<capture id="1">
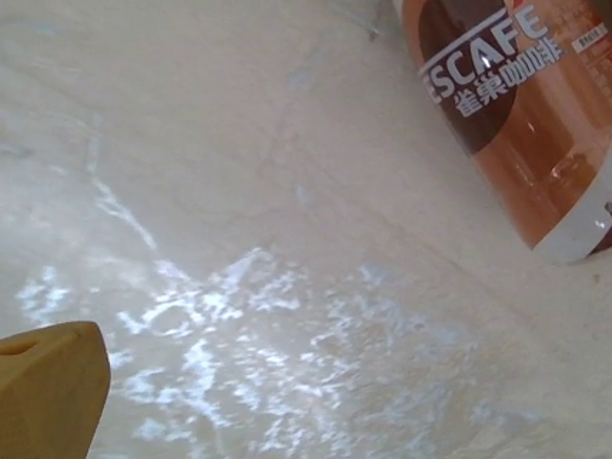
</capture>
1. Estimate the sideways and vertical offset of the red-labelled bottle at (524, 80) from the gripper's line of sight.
Approximately 4.2cm to the right and 1.7cm up.
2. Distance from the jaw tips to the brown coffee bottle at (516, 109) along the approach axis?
8.2cm or so.
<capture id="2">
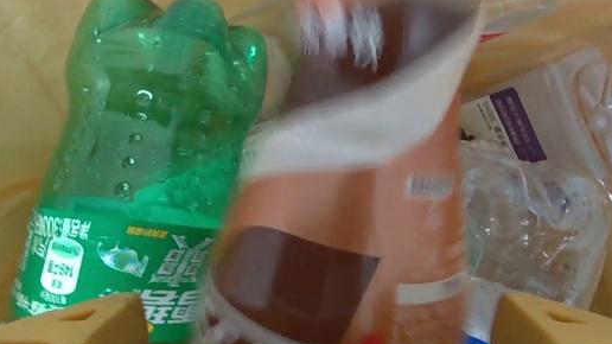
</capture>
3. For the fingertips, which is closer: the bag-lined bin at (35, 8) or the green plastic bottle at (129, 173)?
Nearer: the green plastic bottle
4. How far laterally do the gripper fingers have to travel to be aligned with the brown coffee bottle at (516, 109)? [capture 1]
I'd say 4.1cm to the right.
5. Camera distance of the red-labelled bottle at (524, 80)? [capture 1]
Approximately 16.1cm.
